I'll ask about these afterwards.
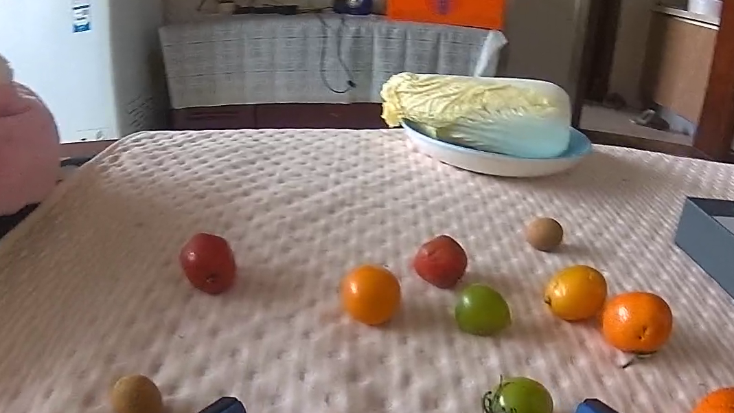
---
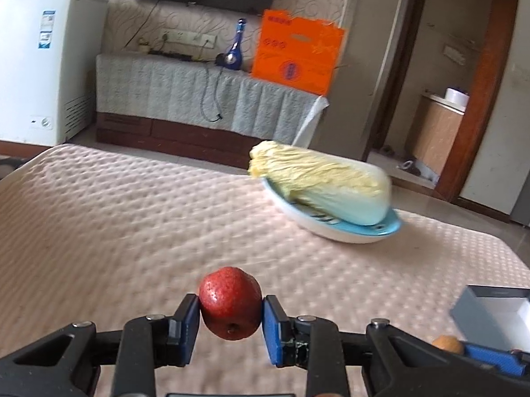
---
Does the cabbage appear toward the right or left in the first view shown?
Right
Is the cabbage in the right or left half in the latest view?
Right
